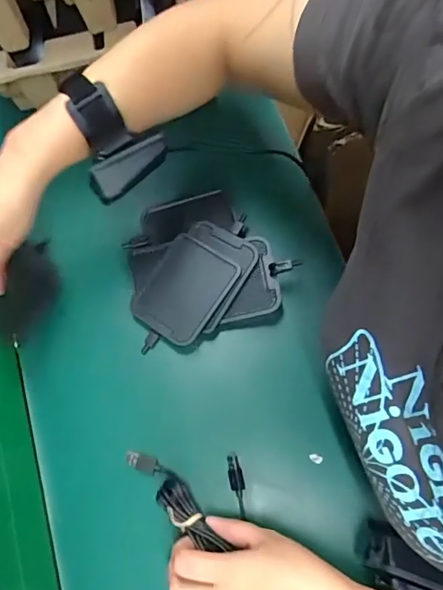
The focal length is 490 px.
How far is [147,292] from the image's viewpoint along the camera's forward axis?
495mm

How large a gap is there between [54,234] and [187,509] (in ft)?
1.055

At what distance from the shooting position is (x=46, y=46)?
0.482 m

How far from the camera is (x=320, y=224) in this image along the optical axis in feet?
1.752

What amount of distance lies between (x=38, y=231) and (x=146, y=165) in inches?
7.07

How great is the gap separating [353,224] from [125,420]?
34.9 cm

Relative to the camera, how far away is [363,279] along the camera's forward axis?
1.257 feet

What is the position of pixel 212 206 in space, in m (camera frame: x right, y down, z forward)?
(-0.013, -0.097, 0.548)

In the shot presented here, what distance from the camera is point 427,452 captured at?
12.19 inches

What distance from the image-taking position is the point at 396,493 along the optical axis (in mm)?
332

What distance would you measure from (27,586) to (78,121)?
0.441m

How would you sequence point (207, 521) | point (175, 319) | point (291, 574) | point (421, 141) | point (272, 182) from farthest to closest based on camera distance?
point (272, 182)
point (175, 319)
point (207, 521)
point (291, 574)
point (421, 141)

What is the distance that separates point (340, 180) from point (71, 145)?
0.288m

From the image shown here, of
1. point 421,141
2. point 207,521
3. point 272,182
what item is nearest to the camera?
point 421,141

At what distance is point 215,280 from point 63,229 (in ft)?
0.615

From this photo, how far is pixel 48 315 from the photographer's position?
1.800ft

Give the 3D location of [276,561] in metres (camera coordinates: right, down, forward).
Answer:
(0.038, 0.192, 0.352)

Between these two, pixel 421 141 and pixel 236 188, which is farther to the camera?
pixel 236 188

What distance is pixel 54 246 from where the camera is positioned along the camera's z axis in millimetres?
537

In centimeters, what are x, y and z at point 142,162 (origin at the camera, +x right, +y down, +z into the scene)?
(-6.8, -11.2, 41.6)

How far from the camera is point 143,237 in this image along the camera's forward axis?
0.522m

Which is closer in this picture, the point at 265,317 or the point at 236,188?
the point at 265,317

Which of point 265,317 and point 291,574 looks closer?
point 291,574
